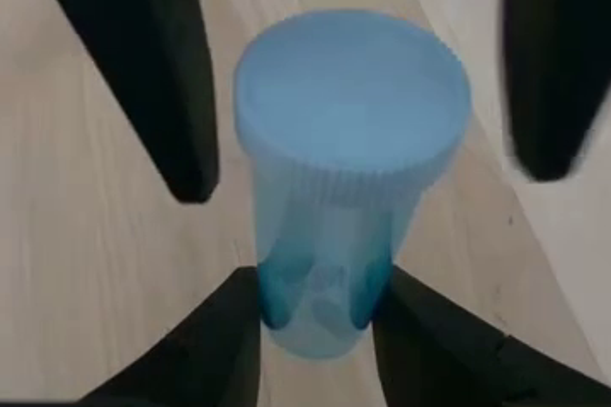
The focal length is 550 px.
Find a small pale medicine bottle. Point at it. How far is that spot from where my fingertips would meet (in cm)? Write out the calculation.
Where the fingertips would meet: at (312, 287), depth ≈ 10.9 cm
Small pale medicine bottle: at (329, 176), depth ≈ 5.6 cm
Ahead = object depth − fingertip depth = 5.6 − 10.9 = -5.3 cm
Right of the fingertips ≈ -0.3 cm
Down from the fingertips ≈ -2.0 cm
Distance = √(ahead² + right² + down²) = √((-5.3)² + (-0.3)² + (-2.0)²) = 5.7 cm
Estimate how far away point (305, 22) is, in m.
0.067
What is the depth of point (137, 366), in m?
0.066
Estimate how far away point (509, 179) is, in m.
0.184
